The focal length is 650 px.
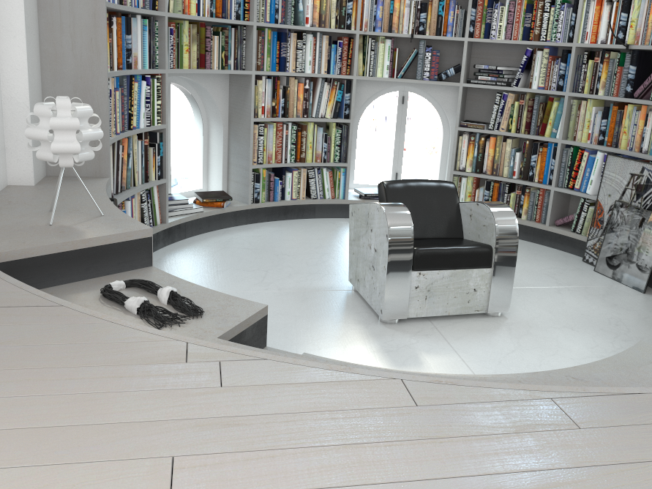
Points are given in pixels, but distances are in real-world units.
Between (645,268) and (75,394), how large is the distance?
4.06 meters

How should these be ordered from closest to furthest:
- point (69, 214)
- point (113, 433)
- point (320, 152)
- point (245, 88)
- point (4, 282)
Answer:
point (113, 433)
point (4, 282)
point (69, 214)
point (245, 88)
point (320, 152)

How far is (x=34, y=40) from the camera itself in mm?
3408

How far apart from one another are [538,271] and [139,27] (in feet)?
10.8

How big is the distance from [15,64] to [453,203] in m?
2.61

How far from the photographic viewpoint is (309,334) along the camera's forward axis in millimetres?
3515

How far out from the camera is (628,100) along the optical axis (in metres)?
4.68

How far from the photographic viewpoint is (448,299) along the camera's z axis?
147 inches

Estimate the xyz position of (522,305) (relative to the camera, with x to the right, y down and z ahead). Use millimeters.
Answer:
(1247, 387, 4094)

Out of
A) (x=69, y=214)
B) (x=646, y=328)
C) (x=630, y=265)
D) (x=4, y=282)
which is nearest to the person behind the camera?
(x=4, y=282)

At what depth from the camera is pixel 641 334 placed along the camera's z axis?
375 centimetres

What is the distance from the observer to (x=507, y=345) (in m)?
3.51

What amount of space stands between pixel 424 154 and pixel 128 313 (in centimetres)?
3038

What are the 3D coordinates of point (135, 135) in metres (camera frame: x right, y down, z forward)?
(-1.27, -0.73, 4.31)

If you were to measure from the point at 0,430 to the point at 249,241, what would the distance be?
12.4 ft

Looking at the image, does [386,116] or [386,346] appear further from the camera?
[386,116]

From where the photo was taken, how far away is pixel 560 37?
507 centimetres

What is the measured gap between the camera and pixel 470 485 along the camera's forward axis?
1.25 metres

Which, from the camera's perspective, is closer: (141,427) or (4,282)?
(141,427)

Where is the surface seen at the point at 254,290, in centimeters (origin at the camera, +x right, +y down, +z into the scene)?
(-45, 29, 408)

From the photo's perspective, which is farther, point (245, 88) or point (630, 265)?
point (245, 88)

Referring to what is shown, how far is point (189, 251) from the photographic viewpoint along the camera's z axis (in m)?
4.76

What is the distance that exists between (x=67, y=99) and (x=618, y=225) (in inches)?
150
